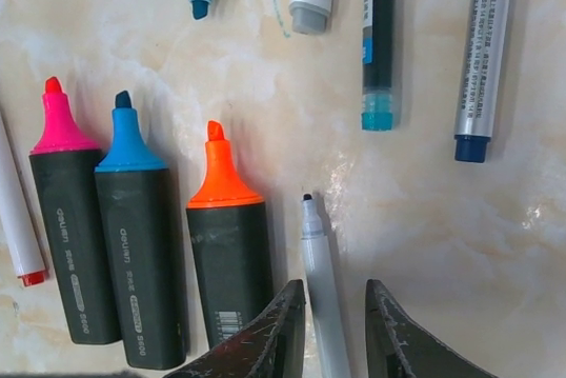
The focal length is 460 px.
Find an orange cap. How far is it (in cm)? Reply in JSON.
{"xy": [225, 192], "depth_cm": 14.7}
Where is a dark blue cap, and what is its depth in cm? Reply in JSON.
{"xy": [470, 152], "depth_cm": 13.1}
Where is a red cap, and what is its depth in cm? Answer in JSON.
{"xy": [34, 278], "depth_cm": 18.3}
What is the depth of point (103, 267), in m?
0.17
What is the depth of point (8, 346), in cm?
20.0
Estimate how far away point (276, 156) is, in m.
0.15
